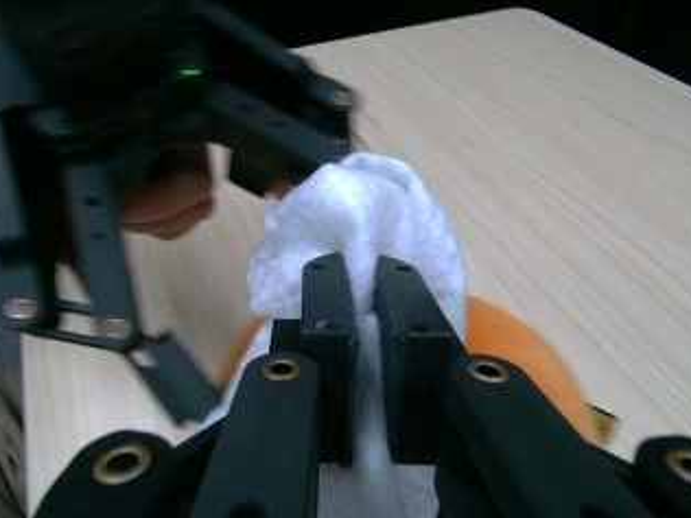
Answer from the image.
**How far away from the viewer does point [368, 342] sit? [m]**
It's 0.09 m away.

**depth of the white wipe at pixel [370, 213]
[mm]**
That's 109 mm.

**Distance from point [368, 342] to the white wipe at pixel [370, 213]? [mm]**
That's roughly 31 mm.

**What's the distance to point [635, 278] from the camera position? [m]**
Maybe 0.30 m.

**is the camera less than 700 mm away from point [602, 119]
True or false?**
True.

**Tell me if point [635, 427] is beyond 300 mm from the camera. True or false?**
False.

